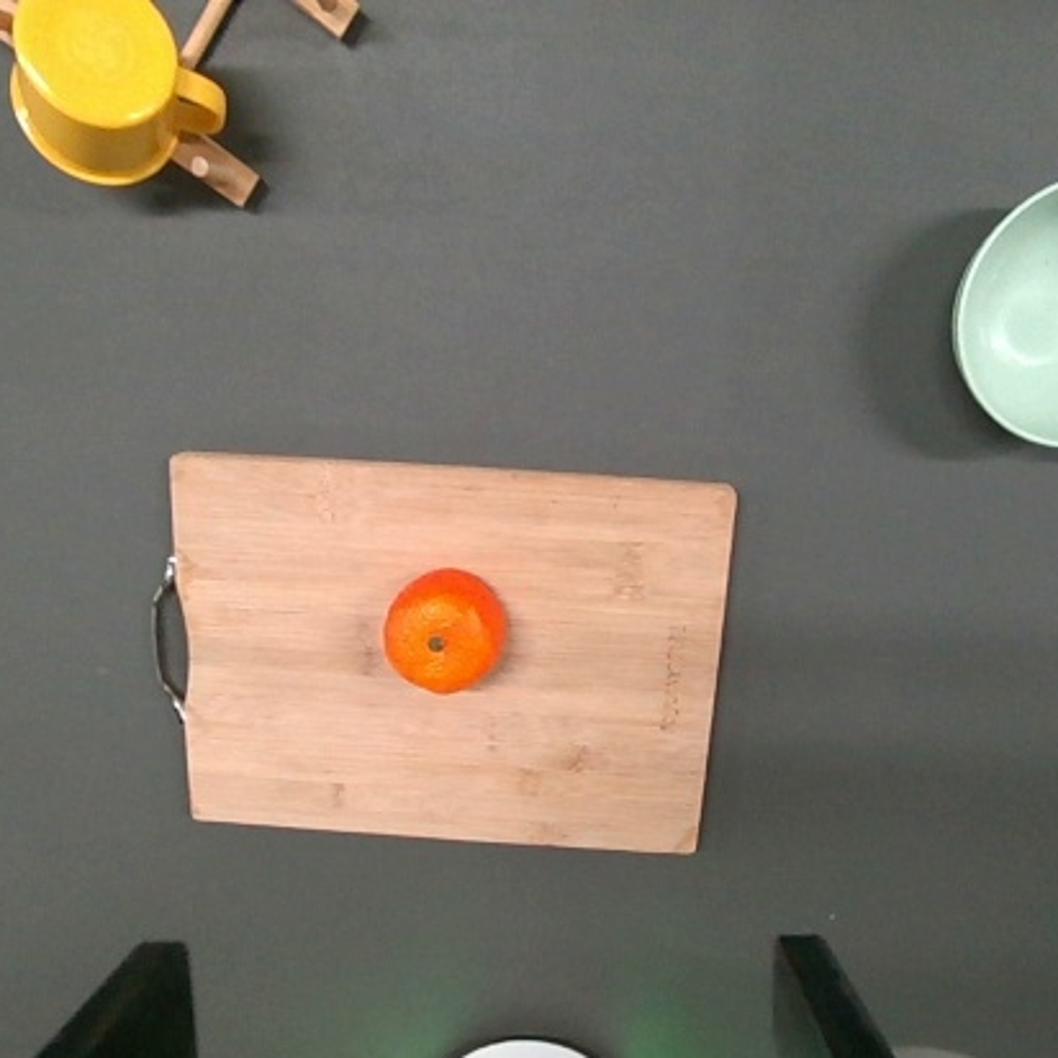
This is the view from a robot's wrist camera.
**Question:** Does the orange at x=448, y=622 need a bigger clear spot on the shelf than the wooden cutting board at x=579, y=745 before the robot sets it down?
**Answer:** no

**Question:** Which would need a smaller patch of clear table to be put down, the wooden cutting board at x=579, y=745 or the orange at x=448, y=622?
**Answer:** the orange

